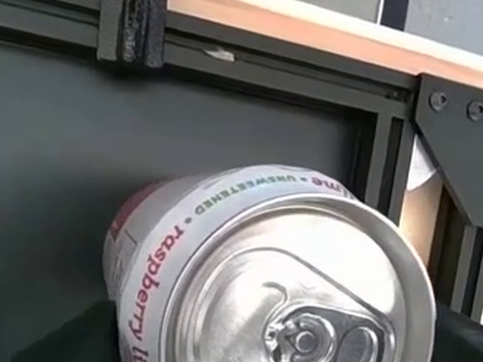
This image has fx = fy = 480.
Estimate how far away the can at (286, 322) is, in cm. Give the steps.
Physical size ≈ 6.0 cm
Edge pixels: (122, 355), (432, 293)
Size in the image = sqrt((432 - 122)^2 + (355 - 293)^2) = 316 px
Depth = focal length * physical size / size in the image = 480 * 6.0 / 316 = 9.1 cm
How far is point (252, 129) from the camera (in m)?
0.197
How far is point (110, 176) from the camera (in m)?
0.187
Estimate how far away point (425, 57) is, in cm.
19.8
